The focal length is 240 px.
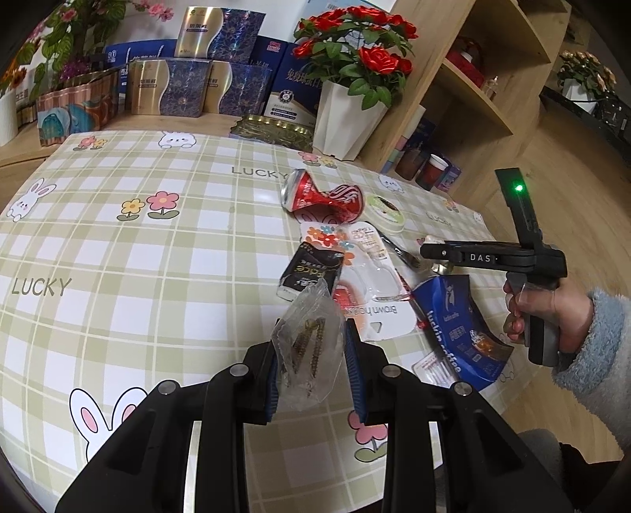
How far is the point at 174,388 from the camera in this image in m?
0.06

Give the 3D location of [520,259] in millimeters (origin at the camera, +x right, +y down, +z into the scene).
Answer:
(191, -3, 164)

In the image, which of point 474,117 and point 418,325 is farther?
point 474,117

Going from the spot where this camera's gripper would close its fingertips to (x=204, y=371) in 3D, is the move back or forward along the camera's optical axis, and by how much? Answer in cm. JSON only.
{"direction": "forward", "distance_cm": 2.2}

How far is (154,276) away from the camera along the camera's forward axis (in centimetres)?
18.3

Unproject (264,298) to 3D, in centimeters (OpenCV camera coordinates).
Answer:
(-4.5, 3.3, 21.5)

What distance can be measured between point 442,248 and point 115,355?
1.088 ft

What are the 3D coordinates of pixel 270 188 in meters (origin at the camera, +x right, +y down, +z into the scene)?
(-0.062, -0.108, 0.337)

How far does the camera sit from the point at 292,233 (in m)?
0.29

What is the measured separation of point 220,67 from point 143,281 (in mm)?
609

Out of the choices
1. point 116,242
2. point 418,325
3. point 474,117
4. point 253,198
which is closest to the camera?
point 116,242

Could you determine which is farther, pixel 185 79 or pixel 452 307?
pixel 185 79

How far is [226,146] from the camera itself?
1.253ft

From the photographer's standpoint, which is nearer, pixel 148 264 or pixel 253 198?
pixel 148 264

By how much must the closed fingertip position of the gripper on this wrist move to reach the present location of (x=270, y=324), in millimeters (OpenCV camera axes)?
(-37, 18, 69)

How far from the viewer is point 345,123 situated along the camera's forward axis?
0.50 meters

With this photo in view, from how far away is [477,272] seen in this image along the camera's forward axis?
0.42 meters

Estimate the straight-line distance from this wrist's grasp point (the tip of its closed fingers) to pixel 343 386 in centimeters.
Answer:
9.1

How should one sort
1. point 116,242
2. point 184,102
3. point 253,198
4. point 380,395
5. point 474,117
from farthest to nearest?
point 474,117 > point 184,102 > point 253,198 > point 116,242 > point 380,395

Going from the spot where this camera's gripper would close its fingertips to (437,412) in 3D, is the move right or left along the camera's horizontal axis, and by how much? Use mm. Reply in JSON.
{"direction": "right", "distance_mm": 40}

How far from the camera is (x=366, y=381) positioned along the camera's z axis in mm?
77

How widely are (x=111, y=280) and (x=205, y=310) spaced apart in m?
0.10

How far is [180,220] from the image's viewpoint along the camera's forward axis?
0.24 metres

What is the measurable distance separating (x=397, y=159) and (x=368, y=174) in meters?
0.31

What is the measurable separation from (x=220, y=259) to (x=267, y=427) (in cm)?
15.8

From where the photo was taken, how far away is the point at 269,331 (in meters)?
0.20

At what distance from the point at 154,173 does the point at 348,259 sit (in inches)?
11.39
